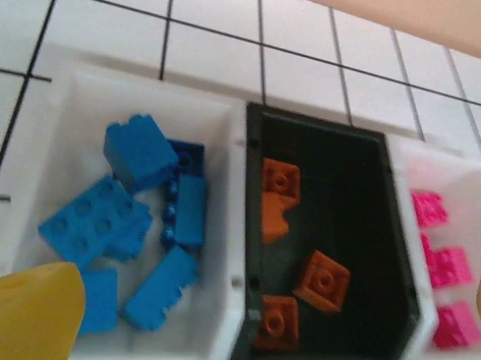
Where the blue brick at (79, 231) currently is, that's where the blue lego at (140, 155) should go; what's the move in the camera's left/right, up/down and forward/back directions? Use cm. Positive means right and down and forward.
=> [-2.3, 4.1, -3.4]
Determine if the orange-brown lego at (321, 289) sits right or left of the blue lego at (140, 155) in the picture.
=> right
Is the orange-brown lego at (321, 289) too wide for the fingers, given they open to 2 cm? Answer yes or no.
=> yes
